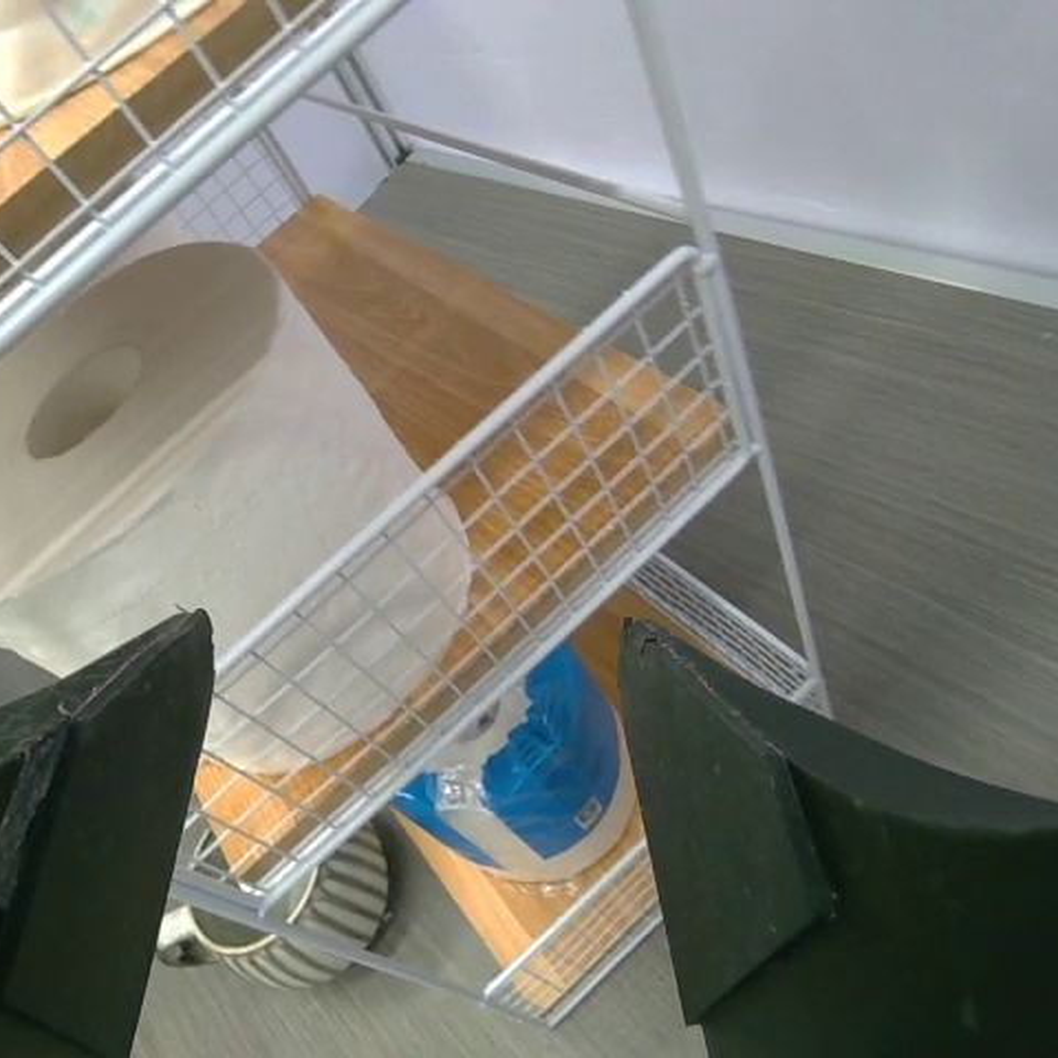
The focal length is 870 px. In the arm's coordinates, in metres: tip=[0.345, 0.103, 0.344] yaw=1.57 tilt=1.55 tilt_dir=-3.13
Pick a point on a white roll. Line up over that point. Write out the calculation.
White roll: pixel (170, 474)
Where the gripper would land: (733, 986)
Error right in the picture: about -0.046 m
Error up in the picture: about 0.038 m
Picture right, in the arm's axes = (cos(yaw), sin(yaw)) = (cos(1.57), sin(1.57)) = (0.001, 1.000)
Picture up, in the arm's axes = (-sin(yaw), cos(yaw)) = (-1.000, 0.001)
Move = error right * picture right + error up * picture up = -0.046 * (0.001, 1.000) + 0.038 * (-1.000, 0.001) = (-0.038, -0.046) m
Goal = tip + move = (0.345, 0.103) + (-0.038, -0.046) = (0.307, 0.057) m
Length of the move = sqrt((-0.038)^2 + (-0.046)^2) = 0.060 m
Already lined up (within 0.02 m)? 0.060 >= 0.02, so no
